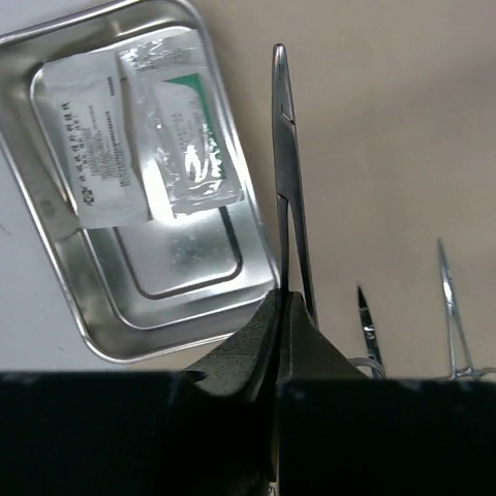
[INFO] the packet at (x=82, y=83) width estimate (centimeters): 5.0
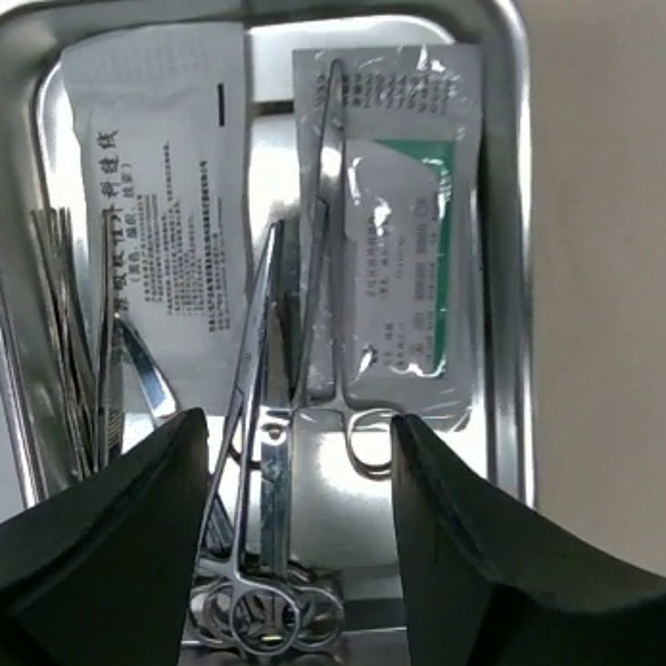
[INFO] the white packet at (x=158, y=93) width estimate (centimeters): 5.2
